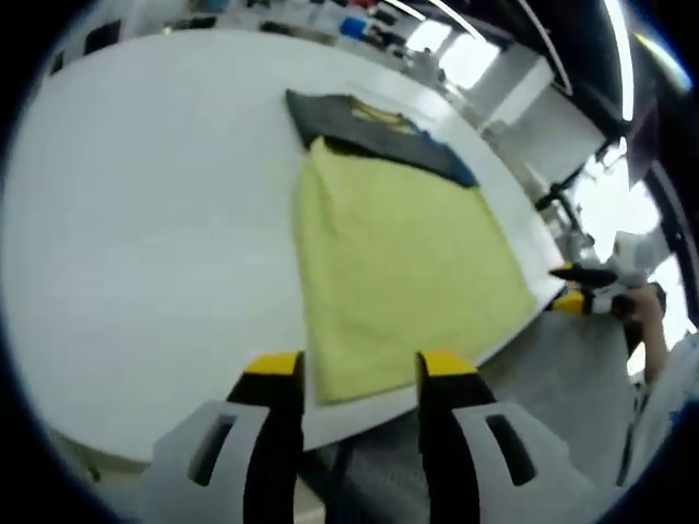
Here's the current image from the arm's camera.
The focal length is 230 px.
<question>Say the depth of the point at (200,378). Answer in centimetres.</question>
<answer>About 9.4 cm</answer>
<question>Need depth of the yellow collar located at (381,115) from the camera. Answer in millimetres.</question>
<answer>About 384 mm</answer>
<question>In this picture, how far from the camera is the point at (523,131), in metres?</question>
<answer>About 3.228 m</answer>
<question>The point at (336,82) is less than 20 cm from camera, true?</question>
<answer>No</answer>
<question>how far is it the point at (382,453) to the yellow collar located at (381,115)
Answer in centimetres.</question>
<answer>About 48.5 cm</answer>
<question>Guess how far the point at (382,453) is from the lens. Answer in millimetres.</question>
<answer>About 116 mm</answer>
